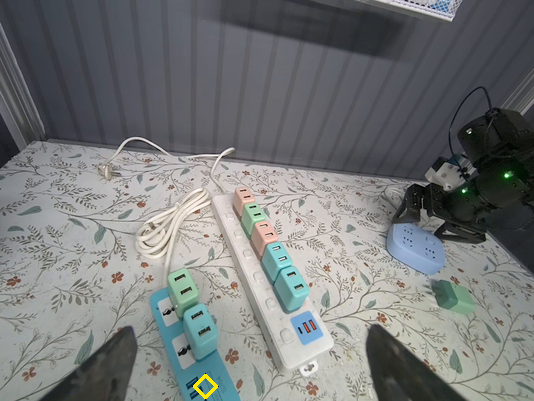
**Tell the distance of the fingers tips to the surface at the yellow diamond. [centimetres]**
around 20.3 cm

